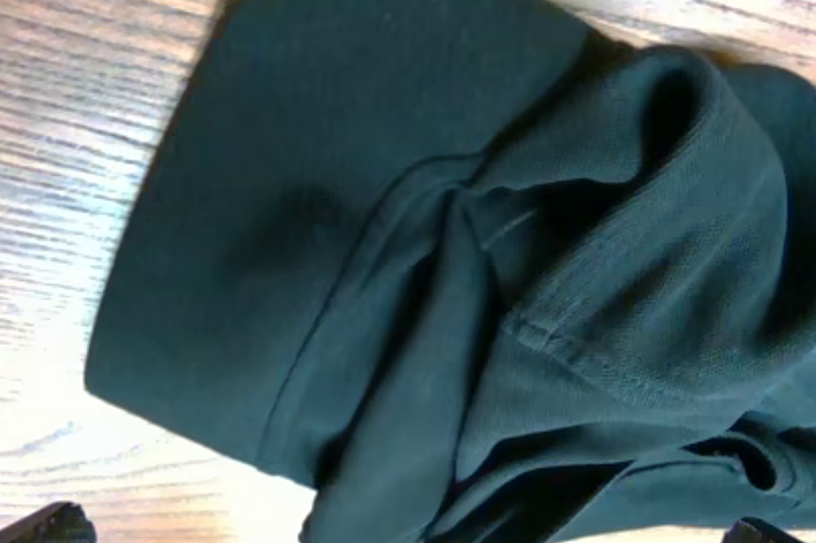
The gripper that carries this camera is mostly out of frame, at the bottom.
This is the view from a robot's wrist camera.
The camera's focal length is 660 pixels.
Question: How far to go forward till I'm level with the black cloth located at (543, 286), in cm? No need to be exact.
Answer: Roughly 8 centimetres

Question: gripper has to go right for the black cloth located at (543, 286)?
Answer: Yes

